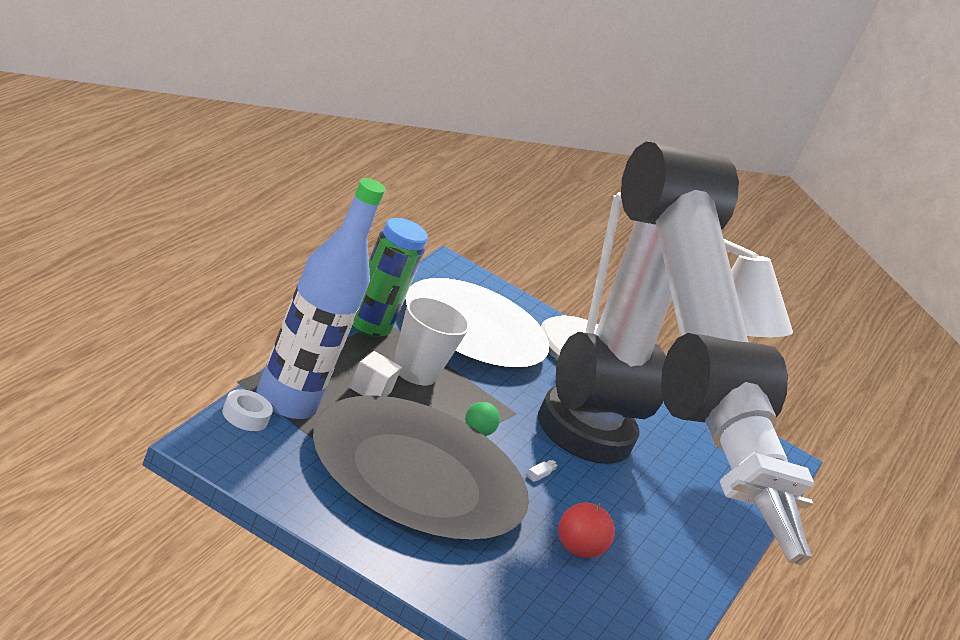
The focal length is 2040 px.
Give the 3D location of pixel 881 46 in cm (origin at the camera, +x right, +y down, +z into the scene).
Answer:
(121.0, -82.4, 614.5)

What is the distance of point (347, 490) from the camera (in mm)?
2273

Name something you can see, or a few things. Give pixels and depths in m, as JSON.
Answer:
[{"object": "plate", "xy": [420, 467], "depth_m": 2.400}, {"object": "ball", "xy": [483, 418], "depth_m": 2.492}]

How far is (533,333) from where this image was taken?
2.769 meters

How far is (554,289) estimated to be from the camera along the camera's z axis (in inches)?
201.89

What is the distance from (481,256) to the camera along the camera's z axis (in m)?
5.131

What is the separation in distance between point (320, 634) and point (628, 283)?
4.369ft

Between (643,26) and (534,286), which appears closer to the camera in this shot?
(534,286)

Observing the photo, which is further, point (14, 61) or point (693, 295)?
point (14, 61)

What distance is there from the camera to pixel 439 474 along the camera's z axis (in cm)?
240.2

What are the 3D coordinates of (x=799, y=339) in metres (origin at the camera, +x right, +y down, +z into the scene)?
(0.850, 0.052, 5.428)

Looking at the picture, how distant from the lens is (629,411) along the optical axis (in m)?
2.562

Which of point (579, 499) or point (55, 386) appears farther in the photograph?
point (55, 386)

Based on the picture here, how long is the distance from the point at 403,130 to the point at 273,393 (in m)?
3.289

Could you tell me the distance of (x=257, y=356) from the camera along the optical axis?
14.170ft

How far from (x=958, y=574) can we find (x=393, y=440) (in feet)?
8.441

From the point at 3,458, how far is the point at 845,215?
326.9 cm

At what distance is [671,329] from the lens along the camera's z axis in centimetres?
518.6
